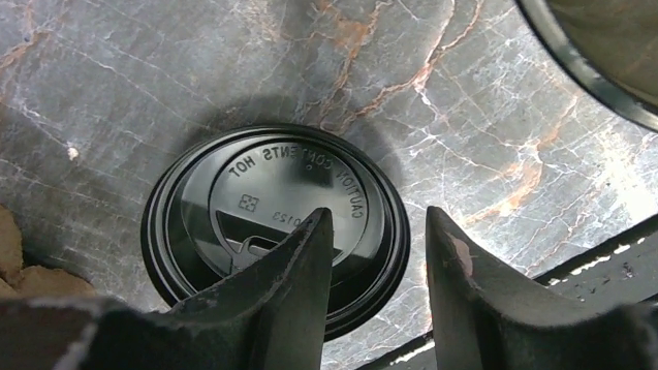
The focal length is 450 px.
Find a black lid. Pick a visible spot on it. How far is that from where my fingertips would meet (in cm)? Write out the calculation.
Where the fingertips would meet: pixel (377, 218), depth ≈ 14.9 cm
Black lid: pixel (246, 184), depth ≈ 15.7 cm
Forward = object depth − fingertip depth = 15.7 − 14.9 = 0.8 cm
Right of the fingertips ≈ -4.6 cm
Down from the fingertips ≈ -1.1 cm
Total distance = √(forward² + right² + down²) = √(0.8² + (-4.6)² + (-1.1)²) = 4.8 cm
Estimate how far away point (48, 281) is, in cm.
16.6
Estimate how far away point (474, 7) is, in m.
0.140
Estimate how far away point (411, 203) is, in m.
0.176
